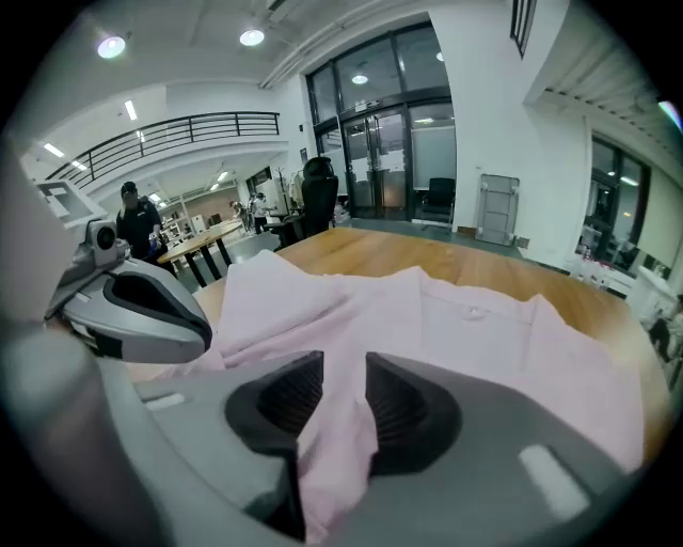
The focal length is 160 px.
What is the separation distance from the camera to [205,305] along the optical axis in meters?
0.29

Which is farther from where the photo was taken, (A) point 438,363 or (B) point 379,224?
(B) point 379,224

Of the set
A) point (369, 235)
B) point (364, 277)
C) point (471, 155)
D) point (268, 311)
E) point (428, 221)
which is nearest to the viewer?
point (268, 311)

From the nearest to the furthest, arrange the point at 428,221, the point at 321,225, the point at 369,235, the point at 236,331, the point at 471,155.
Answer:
the point at 236,331
the point at 369,235
the point at 321,225
the point at 471,155
the point at 428,221

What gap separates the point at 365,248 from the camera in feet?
1.40

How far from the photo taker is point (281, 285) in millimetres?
295

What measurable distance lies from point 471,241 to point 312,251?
2.92 m

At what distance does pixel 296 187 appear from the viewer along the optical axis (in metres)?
4.29

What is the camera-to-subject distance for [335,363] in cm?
15.0

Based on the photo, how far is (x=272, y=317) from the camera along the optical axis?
20.5 centimetres

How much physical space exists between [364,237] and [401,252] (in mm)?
157

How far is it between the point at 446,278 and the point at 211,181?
23.290ft

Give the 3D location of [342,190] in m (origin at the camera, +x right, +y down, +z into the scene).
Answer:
(-0.015, -2.296, 4.171)

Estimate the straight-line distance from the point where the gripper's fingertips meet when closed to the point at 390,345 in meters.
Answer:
0.09

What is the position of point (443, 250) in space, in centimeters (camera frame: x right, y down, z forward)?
(25.1, -5.7, 36.1)

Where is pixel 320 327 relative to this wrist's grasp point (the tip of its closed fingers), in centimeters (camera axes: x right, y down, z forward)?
(-2.0, 1.4, 8.6)

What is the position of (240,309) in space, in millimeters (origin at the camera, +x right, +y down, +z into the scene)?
(-174, 61, 244)

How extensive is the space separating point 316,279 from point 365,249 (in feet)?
0.61

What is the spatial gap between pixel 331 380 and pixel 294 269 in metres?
0.26

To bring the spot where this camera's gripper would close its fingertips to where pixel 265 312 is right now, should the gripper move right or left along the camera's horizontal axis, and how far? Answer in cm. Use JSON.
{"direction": "left", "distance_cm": 10.8}

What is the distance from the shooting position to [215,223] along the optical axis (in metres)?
5.10

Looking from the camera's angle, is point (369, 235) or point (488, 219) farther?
point (488, 219)

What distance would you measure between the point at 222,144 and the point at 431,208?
16.492ft

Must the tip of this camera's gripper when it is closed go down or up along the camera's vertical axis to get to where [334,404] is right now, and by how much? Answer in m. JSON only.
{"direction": "down", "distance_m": 0.056}

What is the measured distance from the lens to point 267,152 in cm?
388.4

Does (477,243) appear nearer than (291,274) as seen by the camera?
No

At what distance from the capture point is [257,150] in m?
3.55
